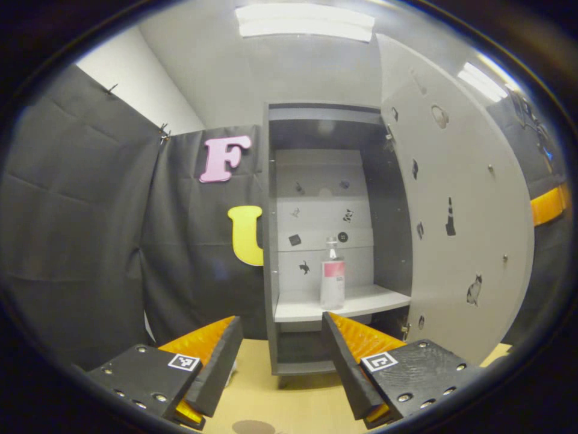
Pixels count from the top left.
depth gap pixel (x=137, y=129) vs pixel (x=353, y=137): 6.4 inches.
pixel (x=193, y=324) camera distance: 30.4 inches.
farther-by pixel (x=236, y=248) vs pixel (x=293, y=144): 5.0 inches.
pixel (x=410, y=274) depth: 16.7 inches.
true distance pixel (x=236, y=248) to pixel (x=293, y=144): 23.1 inches.
